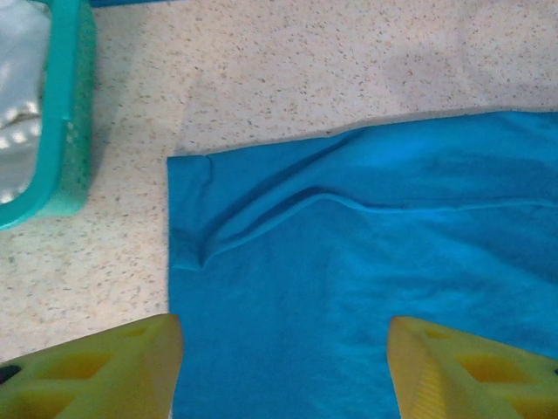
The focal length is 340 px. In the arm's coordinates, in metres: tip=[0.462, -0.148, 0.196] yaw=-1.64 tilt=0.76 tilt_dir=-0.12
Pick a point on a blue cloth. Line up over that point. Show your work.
Blue cloth: at (310, 240)
Where the gripper would land: (272, 318)
Gap right in the picture ~ 0.031 m
Gap up in the picture ~ 0.062 m
Picture right, in the arm's axes = (cos(yaw), sin(yaw)) = (cos(-1.64), sin(-1.64)) = (-0.069, -0.998)
Picture up, in the arm's axes = (-sin(yaw), cos(yaw)) = (0.998, -0.069)
Move = gap right * picture right + gap up * picture up = 0.031 * (-0.069, -0.998) + 0.062 * (0.998, -0.069) = (0.060, -0.035) m
Target = tip + move = (0.462, -0.148) + (0.060, -0.035) = (0.522, -0.183) m
Distance to move = sqrt(0.060**2 + (-0.035)**2) = 0.069 m
Already lined up (within 0.02 m)? 0.069 >= 0.02, so no
